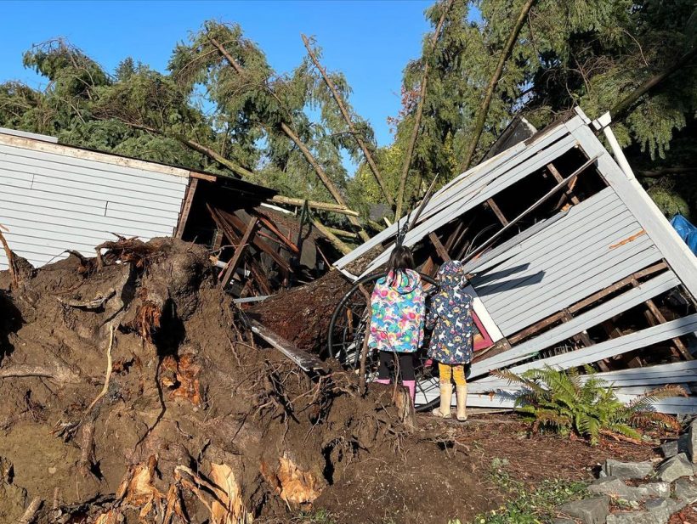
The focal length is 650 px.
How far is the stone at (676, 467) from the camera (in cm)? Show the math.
Opposite edges: (656, 476), (694, 465)
Physical span ≈ 29.4 cm
Span in pixels = sqrt((694 - 656)^2 + (476 - 465)^2) = 40 px
Distance = focal length * physical span / span in pixels = 650 * 29.4 / 40 = 477.8 cm
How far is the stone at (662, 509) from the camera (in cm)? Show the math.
Opposite edges: (644, 509), (685, 505)
Physical span ≈ 28.0 cm
Span in pixels = sqrt((685 - 644)^2 + (509 - 505)^2) = 41 px
Distance = focal length * physical span / span in pixels = 650 * 28.0 / 41 = 443.9 cm
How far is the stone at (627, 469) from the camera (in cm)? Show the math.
Opposite edges: (602, 468), (653, 471)
Physical span ≈ 38.6 cm
Span in pixels = sqrt((653 - 602)^2 + (471 - 468)^2) = 51 px
Distance = focal length * physical span / span in pixels = 650 * 38.6 / 51 = 492.0 cm
